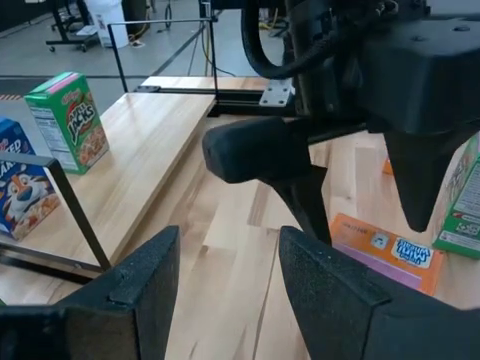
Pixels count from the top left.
grip width for the green cereal box seen at <59, 100>:
8 centimetres
the green cereal box seen at <59, 100> maximum length:
12 centimetres
